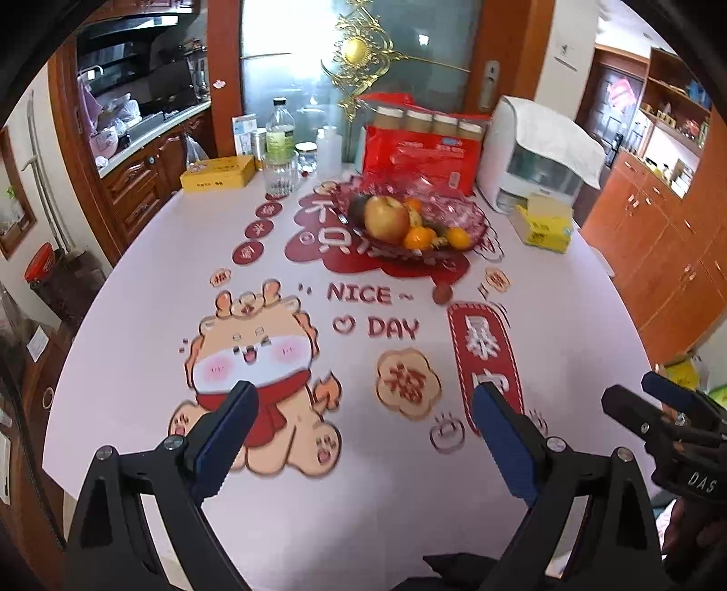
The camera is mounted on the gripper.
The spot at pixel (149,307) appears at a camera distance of 35.2 cm.
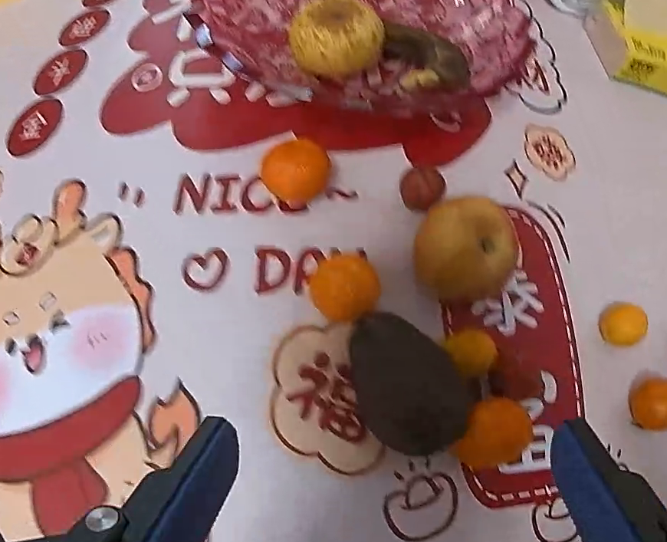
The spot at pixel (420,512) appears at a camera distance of 23.9 cm.
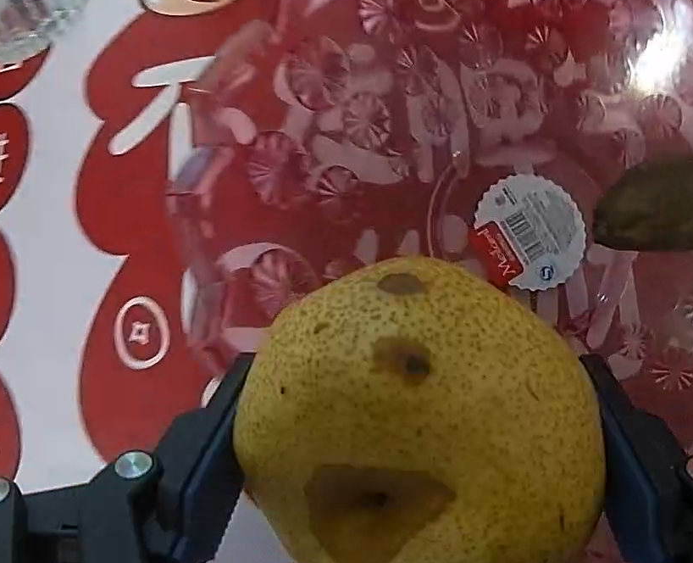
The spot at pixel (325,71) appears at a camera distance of 18.9 cm.
